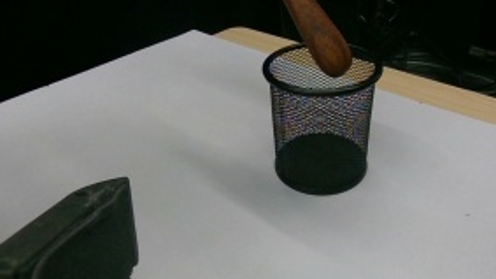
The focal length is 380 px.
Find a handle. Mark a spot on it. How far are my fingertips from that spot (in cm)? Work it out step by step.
Where the fingertips would meet: at (316, 188), depth ≈ 11.2 cm
Handle: at (321, 37), depth ≈ 26.3 cm
Forward = object depth - fingertip depth = 26.3 - 11.2 = 15.1 cm
Right of the fingertips ≈ 1.5 cm
Down from the fingertips ≈ -9.5 cm
Straight-line distance = √(forward² + right² + down²) = √(15.1² + 1.5² + (-9.5)²) = 17.9 cm
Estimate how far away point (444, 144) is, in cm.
36.3
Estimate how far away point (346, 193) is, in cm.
31.7
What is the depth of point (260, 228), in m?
0.290
